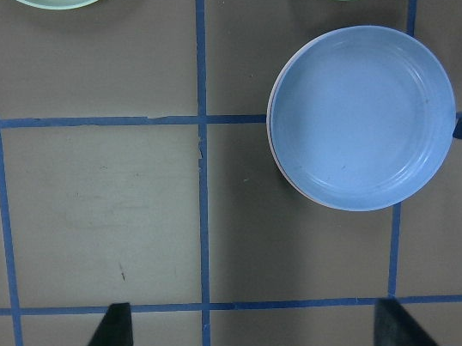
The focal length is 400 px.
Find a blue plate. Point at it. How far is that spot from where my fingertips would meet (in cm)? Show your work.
Where the fingertips would meet: at (250, 310), depth ~ 16.0 cm
Blue plate: at (361, 112), depth ~ 46.7 cm
Forward = object depth - fingertip depth = 46.7 - 16.0 = 30.7 cm
Right of the fingertips ~ 15.3 cm
Down from the fingertips ~ -12.2 cm
Distance = sqrt(forward**2 + right**2 + down**2) = sqrt(30.7**2 + 15.3**2 + (-12.2)**2) = 36.4 cm
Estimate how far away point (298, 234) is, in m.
0.502
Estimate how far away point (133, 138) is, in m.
0.474
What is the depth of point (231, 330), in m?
0.523
